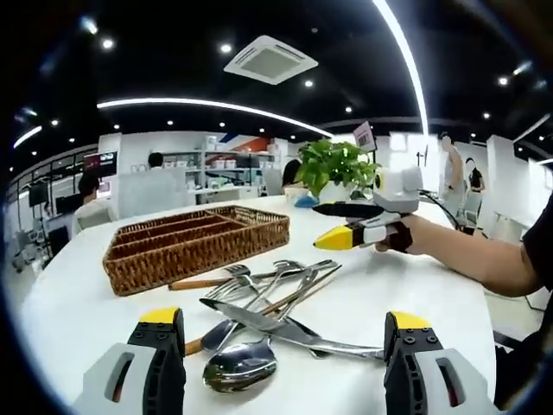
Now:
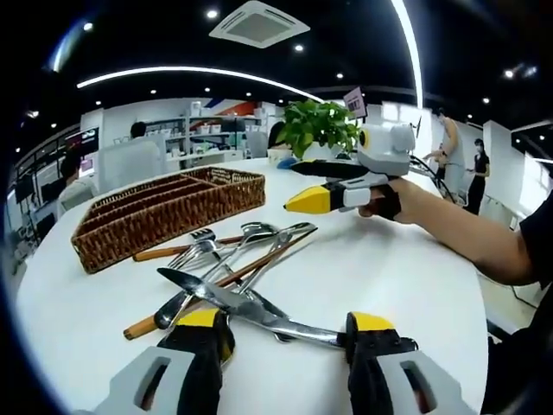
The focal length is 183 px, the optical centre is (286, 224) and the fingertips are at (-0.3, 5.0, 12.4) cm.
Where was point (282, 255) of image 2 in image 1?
[311, 289]
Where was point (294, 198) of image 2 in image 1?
[321, 237]
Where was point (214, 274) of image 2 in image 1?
[255, 305]
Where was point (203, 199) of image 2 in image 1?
[236, 237]
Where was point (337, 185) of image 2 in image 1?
[358, 224]
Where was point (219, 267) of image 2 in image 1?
[258, 299]
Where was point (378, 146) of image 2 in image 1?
[392, 188]
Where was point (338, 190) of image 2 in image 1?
[359, 229]
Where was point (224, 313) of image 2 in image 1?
[267, 337]
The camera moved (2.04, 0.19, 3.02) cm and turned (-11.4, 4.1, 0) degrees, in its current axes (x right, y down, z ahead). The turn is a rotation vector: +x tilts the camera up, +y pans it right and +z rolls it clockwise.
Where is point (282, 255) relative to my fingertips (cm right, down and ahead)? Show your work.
In image 1: (311, 289)
Lens distortion: too large to triangulate
Depth by eye ~ 19.8 cm
Right of the camera = (x - centre x) * depth / focal length = (282 - 286) * 19.8 / 183 = -0.4 cm
Down from the camera = (y - centre y) * depth / focal length = (255 - 224) * 19.8 / 183 = 3.4 cm
Offset = (right, down, depth) - fingertips = (-0.4, 3.4, 19.8) - (-0.3, 5.0, 12.4) = (-0.1, -1.6, 7.4) cm
Would the fingertips close on that exact spot? no
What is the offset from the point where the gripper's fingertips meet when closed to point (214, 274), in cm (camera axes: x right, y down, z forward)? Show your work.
In image 1: (255, 305)
Lens distortion: too large to triangulate
Depth by eye ~ 15.5 cm
Right of the camera ~ -6.6 cm
Down from the camera ~ 4.6 cm
Offset = (right, down, depth) - fingertips = (-6.6, 4.6, 15.5) - (-0.3, 5.0, 12.4) = (-6.3, -0.4, 3.1) cm
Would the fingertips close on that exact spot? no
